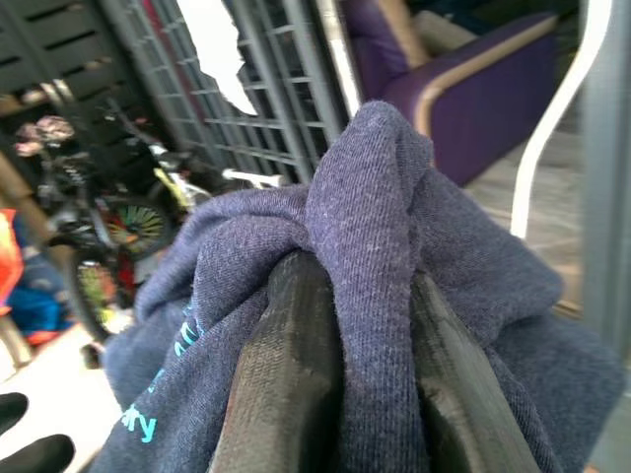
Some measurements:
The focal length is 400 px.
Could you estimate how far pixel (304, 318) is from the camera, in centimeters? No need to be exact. Roughly 6 cm from the viewpoint.
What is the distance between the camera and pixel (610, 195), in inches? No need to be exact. Somewhere near 24 in.
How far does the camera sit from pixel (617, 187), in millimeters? 584 mm, roughly.
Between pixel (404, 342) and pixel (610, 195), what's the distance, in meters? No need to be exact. About 0.69 m apart.
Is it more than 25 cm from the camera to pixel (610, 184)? yes
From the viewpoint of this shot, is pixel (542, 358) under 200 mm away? yes
